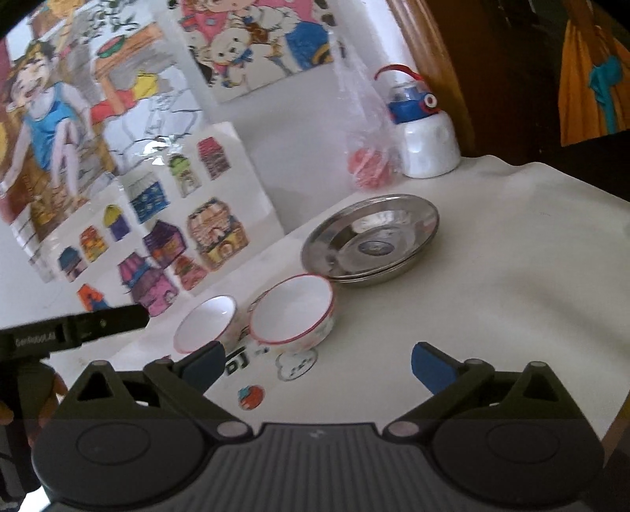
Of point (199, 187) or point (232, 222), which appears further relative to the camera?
point (232, 222)

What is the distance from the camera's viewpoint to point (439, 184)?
40.5 cm

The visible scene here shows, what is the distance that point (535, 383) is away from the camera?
0.215 feet

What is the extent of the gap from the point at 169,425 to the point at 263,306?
0.240 metres

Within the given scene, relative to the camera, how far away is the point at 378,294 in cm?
28.3

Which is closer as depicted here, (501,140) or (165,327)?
(165,327)

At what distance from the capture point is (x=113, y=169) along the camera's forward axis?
0.328m

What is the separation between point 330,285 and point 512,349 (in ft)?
0.543

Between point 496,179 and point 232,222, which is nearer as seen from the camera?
point 496,179

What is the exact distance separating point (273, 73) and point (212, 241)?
289mm

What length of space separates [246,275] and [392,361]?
0.925ft

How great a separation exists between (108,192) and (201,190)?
0.150m

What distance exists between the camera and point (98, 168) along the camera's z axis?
0.315m

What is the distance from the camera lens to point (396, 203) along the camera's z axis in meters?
0.357

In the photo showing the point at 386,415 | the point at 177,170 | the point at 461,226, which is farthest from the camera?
the point at 177,170

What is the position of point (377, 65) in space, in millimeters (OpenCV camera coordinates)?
(113, -395, 444)

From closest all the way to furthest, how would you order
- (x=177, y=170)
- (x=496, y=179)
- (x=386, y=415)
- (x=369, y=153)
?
1. (x=386, y=415)
2. (x=496, y=179)
3. (x=177, y=170)
4. (x=369, y=153)

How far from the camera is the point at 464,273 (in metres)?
0.251

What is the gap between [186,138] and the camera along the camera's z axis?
1.193 feet

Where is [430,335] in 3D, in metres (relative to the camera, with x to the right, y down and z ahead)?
(0.090, 0.050, 0.219)

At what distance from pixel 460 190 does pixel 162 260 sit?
1.496 feet

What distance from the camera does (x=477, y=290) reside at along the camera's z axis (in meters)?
0.229

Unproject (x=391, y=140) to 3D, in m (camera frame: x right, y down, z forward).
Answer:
(0.110, -0.200, 0.398)
